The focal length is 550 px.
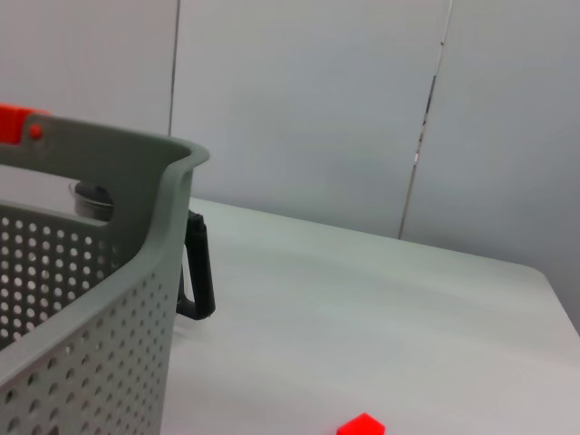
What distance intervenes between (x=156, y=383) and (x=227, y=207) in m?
0.580

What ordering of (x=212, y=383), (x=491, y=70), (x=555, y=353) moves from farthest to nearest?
(x=491, y=70)
(x=555, y=353)
(x=212, y=383)

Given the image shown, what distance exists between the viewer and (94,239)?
0.352 meters

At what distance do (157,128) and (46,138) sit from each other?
52.9 centimetres

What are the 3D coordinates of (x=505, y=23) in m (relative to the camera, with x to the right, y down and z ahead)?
(0.299, -0.268, 0.753)

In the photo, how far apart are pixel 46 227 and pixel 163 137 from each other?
0.340 ft

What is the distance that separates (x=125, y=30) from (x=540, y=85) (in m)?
0.598

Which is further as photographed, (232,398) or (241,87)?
(241,87)

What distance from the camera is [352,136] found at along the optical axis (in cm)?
83.2

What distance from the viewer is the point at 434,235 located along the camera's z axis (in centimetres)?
85.4

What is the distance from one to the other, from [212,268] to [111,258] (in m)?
0.284

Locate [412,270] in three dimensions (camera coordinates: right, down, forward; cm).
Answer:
(16.8, 6.4, 71.9)

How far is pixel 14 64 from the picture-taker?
2.854ft

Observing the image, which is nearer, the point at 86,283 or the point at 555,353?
the point at 86,283

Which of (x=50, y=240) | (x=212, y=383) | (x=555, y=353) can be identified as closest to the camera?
(x=50, y=240)

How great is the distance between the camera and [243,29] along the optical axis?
815mm

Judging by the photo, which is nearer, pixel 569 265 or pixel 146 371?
pixel 146 371

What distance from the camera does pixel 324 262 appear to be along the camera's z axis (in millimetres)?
703

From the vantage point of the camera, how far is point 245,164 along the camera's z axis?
875mm

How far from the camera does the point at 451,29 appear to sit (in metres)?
0.767

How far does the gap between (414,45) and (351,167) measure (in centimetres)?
19.4

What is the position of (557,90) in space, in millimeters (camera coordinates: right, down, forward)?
(375, -180, 765)

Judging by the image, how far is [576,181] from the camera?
2.608ft
